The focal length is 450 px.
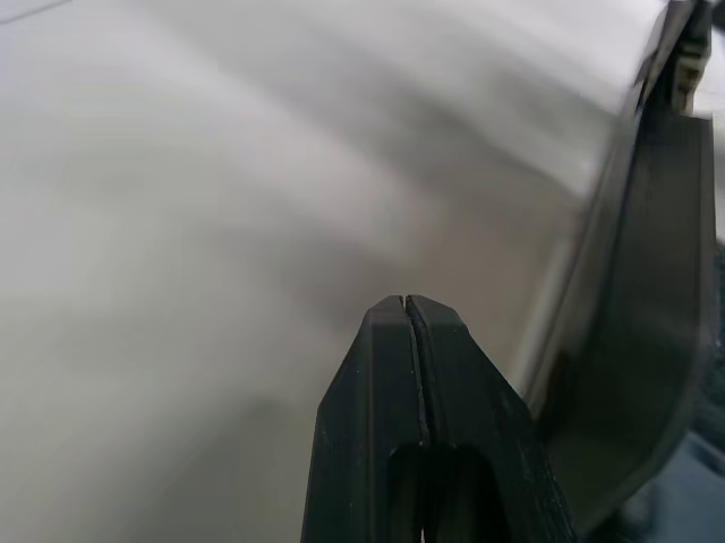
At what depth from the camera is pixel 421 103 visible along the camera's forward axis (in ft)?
0.746

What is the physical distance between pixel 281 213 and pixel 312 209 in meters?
0.012

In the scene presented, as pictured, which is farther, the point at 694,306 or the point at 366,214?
the point at 366,214

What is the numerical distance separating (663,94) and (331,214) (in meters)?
0.107

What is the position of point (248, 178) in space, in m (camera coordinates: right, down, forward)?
(-0.042, -0.035, 0.164)

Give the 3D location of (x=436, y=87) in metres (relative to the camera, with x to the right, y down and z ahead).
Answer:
(0.040, -0.101, 0.240)

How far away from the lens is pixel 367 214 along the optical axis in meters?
0.173

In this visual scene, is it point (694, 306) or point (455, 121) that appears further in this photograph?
point (455, 121)

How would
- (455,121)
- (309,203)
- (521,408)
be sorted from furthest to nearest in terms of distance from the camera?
(455,121), (309,203), (521,408)

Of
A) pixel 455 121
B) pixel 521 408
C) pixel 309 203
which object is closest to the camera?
pixel 521 408

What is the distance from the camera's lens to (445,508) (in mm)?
60

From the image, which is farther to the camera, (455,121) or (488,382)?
(455,121)

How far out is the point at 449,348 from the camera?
0.069m

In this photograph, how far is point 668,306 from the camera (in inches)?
2.96

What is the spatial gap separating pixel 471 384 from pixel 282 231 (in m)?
0.105

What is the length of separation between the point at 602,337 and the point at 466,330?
23 millimetres

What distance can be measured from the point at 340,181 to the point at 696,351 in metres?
0.134

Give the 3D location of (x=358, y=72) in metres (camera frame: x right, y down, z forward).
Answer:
(-0.002, -0.101, 0.224)

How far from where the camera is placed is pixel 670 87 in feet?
0.393

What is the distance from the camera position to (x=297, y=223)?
159mm

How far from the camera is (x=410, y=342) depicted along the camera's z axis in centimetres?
7.1

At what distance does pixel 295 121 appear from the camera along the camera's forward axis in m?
0.189

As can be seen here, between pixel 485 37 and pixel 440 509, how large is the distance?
12.13 inches
